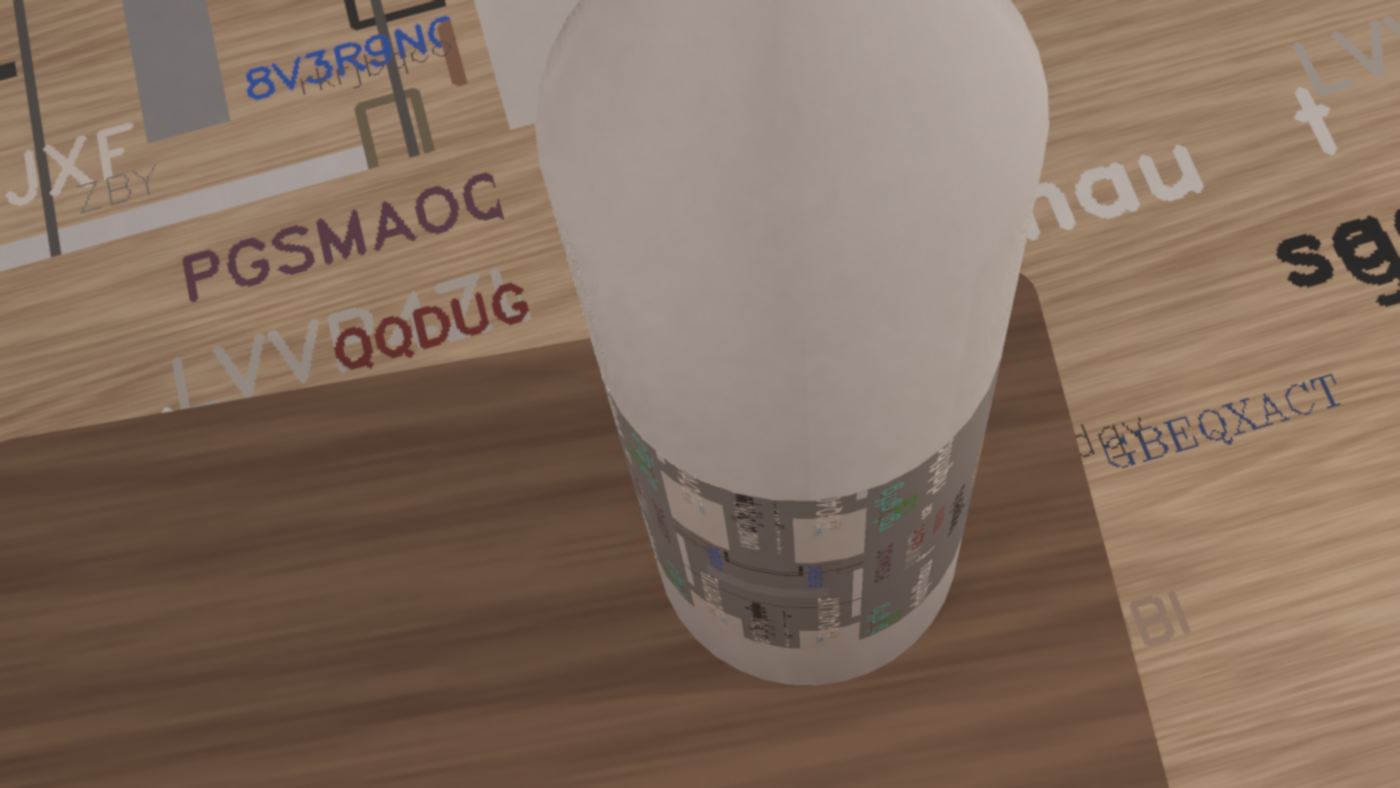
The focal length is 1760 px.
Can you see whether the point at (826, 651) or the point at (754, 482) is farther from the camera?
A) the point at (754, 482) B) the point at (826, 651)
B
Of the point at (136, 570) and the point at (1026, 221), which lies nearer to the camera?
A) the point at (136, 570) B) the point at (1026, 221)
B
What distance separates the point at (469, 324) from the camera?
A) 0.287 metres B) 1.060 metres C) 0.551 metres
C
For the log: distance between the point at (1026, 221) and the point at (826, 651)?
A) 0.352 metres B) 0.191 metres
B
What's the camera depth reading for the point at (918, 557)?
A) 0.091 metres B) 0.253 metres C) 0.421 metres D) 0.152 metres
C
